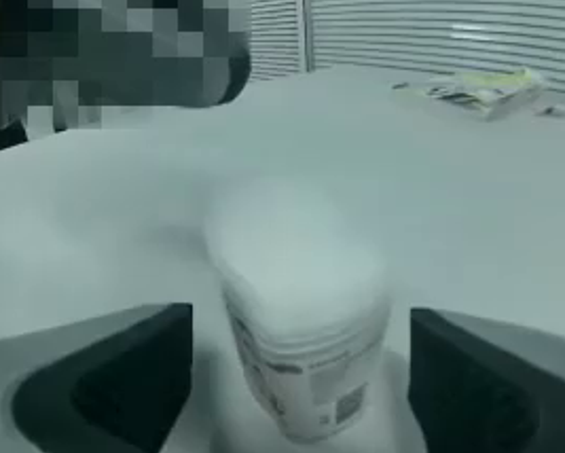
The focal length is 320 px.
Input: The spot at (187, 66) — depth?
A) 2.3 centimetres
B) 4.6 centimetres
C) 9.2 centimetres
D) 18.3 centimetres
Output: C
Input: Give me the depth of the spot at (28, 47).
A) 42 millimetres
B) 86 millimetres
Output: B
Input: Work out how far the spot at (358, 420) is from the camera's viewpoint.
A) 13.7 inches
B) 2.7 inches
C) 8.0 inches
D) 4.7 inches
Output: D
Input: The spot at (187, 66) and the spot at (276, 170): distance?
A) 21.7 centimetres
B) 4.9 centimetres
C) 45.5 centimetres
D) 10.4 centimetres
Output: A
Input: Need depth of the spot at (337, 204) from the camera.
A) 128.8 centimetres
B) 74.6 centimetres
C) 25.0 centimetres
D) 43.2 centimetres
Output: C
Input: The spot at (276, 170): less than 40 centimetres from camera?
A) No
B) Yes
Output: B
